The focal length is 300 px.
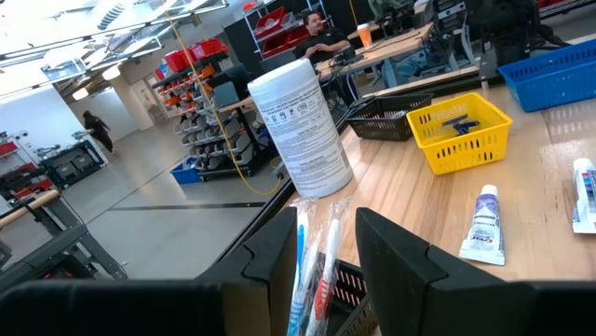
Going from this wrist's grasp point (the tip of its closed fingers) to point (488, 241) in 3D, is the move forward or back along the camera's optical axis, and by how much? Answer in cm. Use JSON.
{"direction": "forward", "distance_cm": 17.8}

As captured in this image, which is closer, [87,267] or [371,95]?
[371,95]

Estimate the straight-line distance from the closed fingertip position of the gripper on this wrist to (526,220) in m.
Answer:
0.29

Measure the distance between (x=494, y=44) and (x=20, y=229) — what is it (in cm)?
274.8

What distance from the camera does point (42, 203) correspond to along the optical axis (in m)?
1.92

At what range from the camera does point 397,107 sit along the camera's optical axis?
2.165 feet

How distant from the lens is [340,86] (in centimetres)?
224.4

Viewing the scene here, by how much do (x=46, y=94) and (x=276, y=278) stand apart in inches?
222.83

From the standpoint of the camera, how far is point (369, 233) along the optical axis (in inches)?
3.52

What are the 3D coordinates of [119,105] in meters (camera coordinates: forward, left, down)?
(4.752, 2.872, -1.041)

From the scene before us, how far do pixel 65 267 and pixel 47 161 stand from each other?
3294mm

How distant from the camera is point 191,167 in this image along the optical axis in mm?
3579

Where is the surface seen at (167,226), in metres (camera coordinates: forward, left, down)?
(2.827, 1.254, 0.523)

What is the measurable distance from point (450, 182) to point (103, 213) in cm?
439.3

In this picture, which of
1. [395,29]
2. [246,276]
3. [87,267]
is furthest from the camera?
[395,29]

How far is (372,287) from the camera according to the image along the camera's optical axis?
88 millimetres

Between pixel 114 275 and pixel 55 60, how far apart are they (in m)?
3.66

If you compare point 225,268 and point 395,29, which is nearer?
point 225,268

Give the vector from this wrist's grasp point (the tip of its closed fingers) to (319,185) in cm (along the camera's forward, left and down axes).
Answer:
(39.0, -2.2, 0.5)

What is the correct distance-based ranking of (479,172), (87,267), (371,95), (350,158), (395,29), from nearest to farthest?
(479,172) < (350,158) < (371,95) < (87,267) < (395,29)

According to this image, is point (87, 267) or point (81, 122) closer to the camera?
point (87, 267)

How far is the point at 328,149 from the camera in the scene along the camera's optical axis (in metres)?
0.48

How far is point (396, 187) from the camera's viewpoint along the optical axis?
0.45 meters

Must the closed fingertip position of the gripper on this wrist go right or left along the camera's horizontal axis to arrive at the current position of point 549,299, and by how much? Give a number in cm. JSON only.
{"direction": "right", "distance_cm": 1.9}

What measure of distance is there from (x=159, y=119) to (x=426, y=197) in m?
5.35

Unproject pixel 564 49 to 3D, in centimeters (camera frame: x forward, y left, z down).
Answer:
(52.4, -46.5, -21.2)

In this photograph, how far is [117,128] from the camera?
477.6 cm
